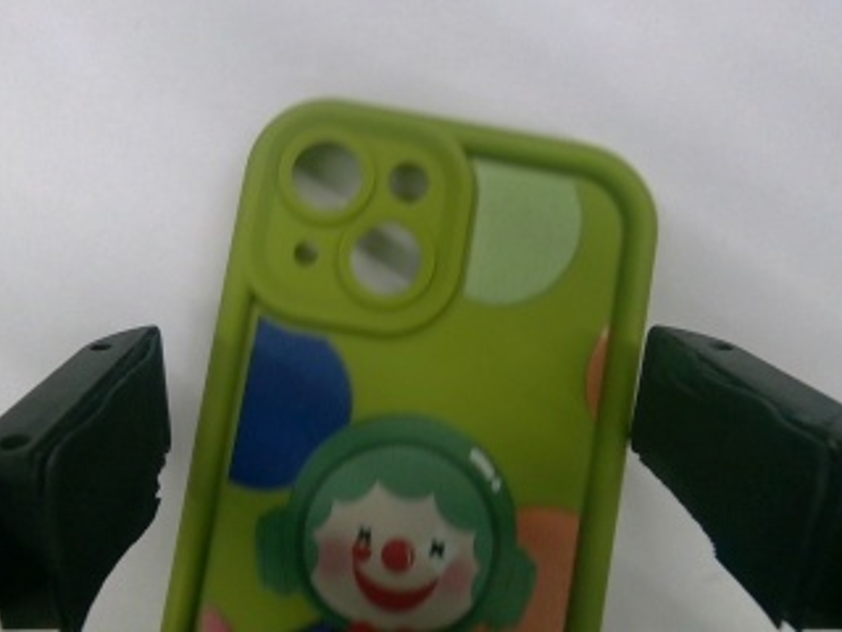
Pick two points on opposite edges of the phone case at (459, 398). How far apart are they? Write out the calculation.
Physical span ≈ 7.5 cm
Edges: (212, 360), (628, 424)
Span in pixels = √((628 − 212)² + (424 − 360)²) = 421 px
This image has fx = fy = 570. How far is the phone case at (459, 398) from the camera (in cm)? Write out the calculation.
Distance from the camera = focal length × physical span ÷ span in pixels = 570 × 7.5 ÷ 421 = 10.2 cm
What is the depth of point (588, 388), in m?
0.102
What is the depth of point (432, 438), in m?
0.101
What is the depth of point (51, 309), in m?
0.112
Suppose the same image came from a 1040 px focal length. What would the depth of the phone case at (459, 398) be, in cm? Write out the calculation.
Distance from the camera = focal length × physical span ÷ span in pixels = 1040 × 7.5 ÷ 421 = 18.5 cm
